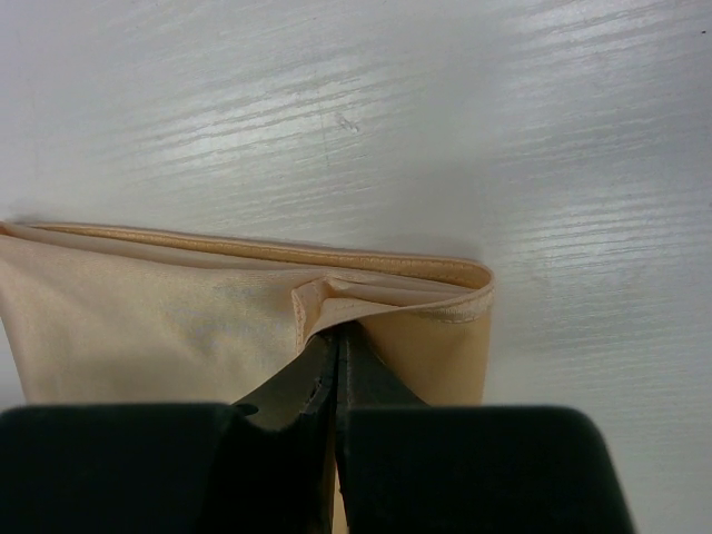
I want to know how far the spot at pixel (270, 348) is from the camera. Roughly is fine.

0.16 meters

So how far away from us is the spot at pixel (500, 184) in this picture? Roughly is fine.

0.13 meters

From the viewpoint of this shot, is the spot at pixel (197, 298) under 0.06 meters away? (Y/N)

N

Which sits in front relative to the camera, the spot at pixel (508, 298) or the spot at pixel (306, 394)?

the spot at pixel (306, 394)

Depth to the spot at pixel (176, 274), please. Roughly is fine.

0.15 meters

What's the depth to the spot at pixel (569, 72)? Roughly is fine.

0.11 meters

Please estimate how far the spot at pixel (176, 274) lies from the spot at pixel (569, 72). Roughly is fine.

0.14 meters

